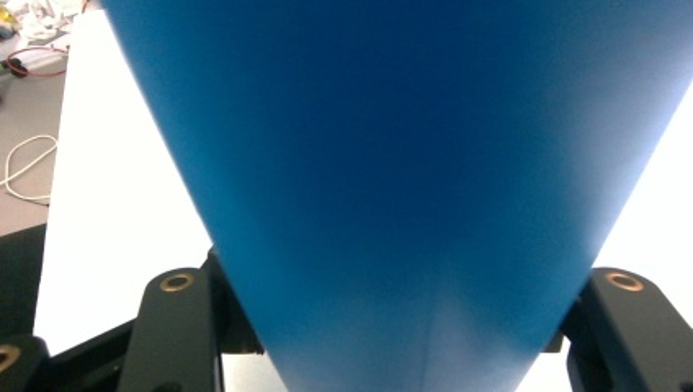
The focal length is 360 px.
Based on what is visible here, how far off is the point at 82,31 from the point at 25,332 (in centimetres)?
30.9

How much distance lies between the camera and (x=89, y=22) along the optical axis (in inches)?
15.65

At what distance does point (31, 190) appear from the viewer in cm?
126.7

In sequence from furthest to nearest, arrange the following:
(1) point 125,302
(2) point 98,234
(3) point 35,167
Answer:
1. (3) point 35,167
2. (2) point 98,234
3. (1) point 125,302

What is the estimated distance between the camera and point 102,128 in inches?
9.19

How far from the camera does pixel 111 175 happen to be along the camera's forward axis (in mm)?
197

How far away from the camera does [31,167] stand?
4.468 ft

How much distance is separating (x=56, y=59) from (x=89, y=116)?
2.394m

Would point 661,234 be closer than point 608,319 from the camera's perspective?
No

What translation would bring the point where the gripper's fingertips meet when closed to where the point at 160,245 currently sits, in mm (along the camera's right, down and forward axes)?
(-92, 14, 46)

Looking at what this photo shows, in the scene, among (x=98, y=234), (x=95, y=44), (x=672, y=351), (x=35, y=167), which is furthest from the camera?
(x=35, y=167)

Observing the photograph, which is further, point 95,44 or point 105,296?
point 95,44

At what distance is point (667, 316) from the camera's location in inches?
2.44

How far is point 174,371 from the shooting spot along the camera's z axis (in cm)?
5.2

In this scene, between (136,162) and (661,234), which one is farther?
(136,162)

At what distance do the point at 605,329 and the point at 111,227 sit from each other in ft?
0.624

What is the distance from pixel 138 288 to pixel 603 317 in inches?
6.10

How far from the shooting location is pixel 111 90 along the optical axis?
27.0cm

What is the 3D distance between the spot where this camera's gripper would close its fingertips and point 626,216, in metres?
0.118

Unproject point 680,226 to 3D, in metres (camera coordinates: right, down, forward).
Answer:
(0.139, 0.012, 0.145)

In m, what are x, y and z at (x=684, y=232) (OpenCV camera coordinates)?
(0.138, 0.015, 0.143)

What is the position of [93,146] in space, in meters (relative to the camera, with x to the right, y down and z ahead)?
(-0.157, -0.032, 0.220)

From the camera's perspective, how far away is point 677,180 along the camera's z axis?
163 millimetres

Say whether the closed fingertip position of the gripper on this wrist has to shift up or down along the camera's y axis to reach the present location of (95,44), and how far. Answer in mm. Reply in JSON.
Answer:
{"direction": "up", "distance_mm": 158}

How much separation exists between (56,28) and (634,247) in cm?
286.2

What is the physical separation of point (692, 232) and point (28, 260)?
16.00 inches

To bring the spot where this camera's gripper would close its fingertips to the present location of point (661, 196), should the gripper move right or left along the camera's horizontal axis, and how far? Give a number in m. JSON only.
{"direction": "right", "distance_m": 0.132}
